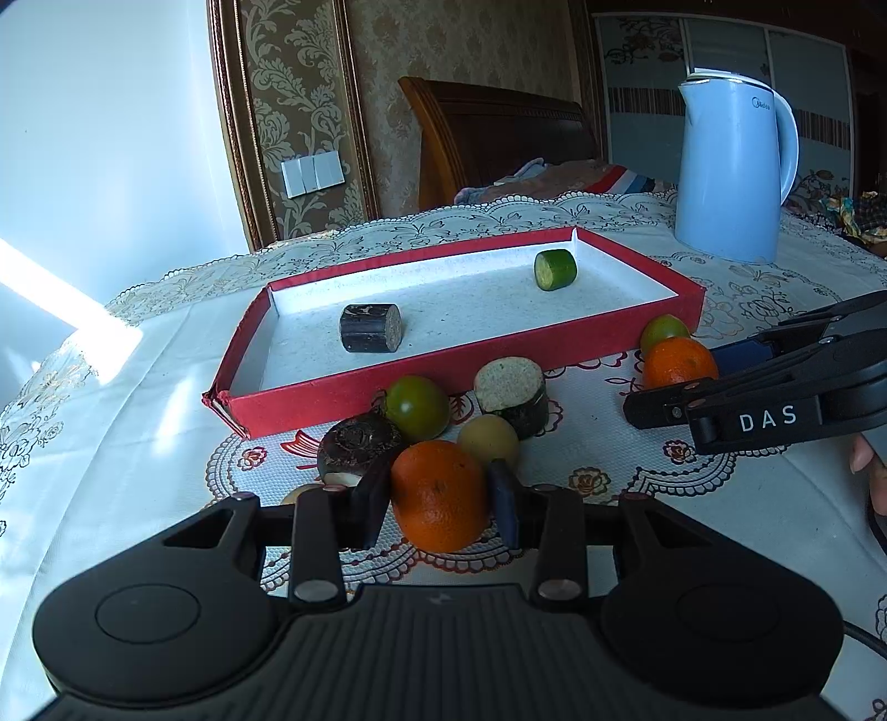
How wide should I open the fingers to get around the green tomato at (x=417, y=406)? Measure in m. 0.03 metres.
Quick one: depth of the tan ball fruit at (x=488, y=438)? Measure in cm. 18 centimetres.
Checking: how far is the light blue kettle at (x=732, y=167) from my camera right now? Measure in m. 0.35 metres.
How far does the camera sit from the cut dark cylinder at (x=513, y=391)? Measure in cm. 19 centimetres.
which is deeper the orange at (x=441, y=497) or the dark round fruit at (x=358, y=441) The dark round fruit.
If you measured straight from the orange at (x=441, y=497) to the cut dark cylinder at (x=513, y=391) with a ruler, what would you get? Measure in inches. 3 inches.
